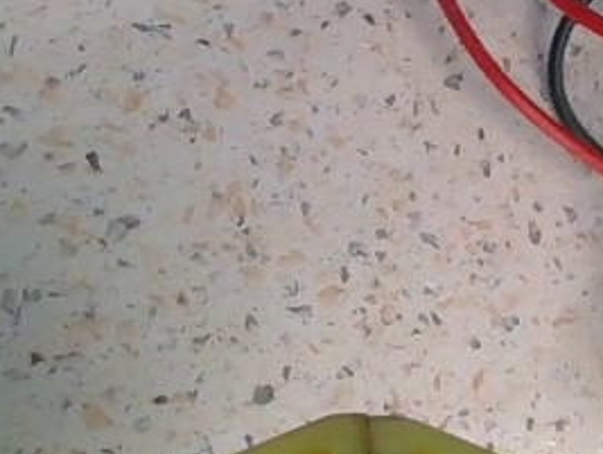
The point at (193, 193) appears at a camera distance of 6 in.
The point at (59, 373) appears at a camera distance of 6 in.
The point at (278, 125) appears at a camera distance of 6 in.
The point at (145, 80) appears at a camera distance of 6 in.
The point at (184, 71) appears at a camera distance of 6 in.
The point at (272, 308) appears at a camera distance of 6 in.
